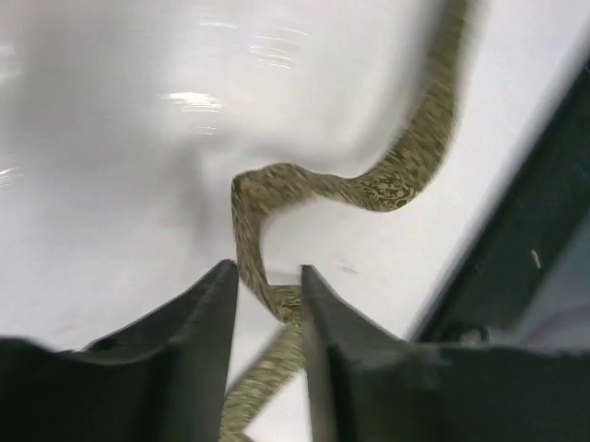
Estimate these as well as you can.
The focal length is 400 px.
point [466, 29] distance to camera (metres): 0.239
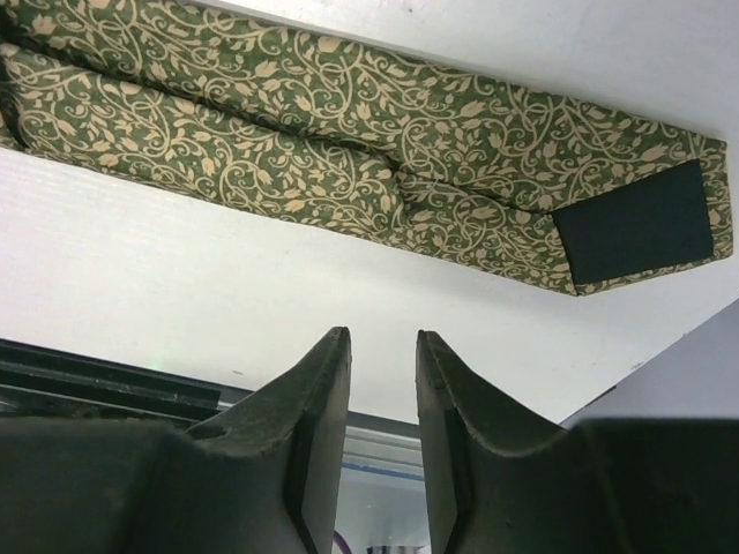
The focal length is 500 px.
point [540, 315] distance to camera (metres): 0.224
